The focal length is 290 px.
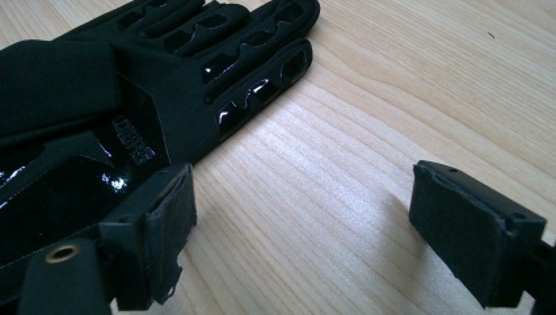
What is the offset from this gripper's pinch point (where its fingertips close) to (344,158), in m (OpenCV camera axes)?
(0.019, -0.008, 0.006)

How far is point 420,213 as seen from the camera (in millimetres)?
86

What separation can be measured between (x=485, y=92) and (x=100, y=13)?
20.9 cm

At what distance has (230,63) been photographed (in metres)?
0.126

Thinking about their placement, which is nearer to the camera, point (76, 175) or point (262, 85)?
point (76, 175)

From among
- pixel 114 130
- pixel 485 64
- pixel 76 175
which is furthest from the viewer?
pixel 485 64

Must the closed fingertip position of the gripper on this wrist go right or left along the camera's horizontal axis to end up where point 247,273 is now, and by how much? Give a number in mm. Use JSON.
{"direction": "left", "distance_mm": 19}

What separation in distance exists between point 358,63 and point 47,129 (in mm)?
136

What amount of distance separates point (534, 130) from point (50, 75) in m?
0.198

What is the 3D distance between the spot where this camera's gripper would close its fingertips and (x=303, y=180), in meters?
0.002

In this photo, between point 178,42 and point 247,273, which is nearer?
point 247,273

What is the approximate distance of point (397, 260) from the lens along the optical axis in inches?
3.91

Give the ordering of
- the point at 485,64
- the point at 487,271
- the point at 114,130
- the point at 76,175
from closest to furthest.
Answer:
the point at 487,271
the point at 76,175
the point at 114,130
the point at 485,64

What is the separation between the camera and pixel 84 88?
0.106 meters

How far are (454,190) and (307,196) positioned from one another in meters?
0.051

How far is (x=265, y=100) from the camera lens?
12.7cm

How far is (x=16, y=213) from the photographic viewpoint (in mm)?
81

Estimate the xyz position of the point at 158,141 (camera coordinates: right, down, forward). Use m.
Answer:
(-0.045, -0.007, 0.108)

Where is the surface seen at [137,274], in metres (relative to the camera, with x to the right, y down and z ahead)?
(-0.030, 0.025, 0.061)

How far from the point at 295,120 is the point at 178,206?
0.068 meters

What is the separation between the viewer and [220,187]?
0.111 m

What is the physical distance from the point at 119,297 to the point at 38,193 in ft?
0.149

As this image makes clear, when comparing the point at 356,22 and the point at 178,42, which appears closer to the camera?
the point at 178,42

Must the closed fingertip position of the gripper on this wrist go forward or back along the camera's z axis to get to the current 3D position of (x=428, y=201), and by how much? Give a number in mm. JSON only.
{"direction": "back", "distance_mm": 30}

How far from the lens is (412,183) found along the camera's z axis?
114mm

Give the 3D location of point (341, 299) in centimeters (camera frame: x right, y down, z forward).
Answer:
(2.1, 4.6, 9.3)

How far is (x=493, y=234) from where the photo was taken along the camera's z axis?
6.1cm
